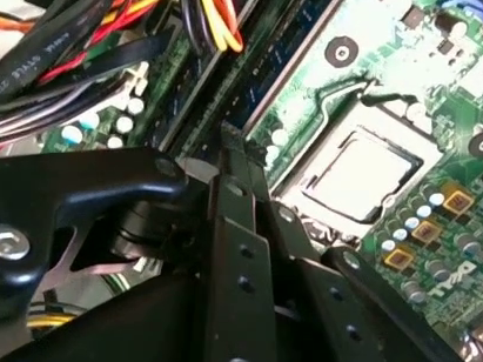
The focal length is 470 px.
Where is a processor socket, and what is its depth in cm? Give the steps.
Location: (368, 158)
Endpoints: (309, 216), (405, 121)
Size in the image = sqrt((405 - 309)^2 + (216 - 121)^2) = 135 px
Physical size ≈ 5.4 cm
Distance = focal length * physical size / size in the image = 470 * 5.4 / 135 = 18.8 cm
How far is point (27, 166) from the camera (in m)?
0.089
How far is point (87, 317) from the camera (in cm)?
7.0
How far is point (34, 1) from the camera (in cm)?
11.6
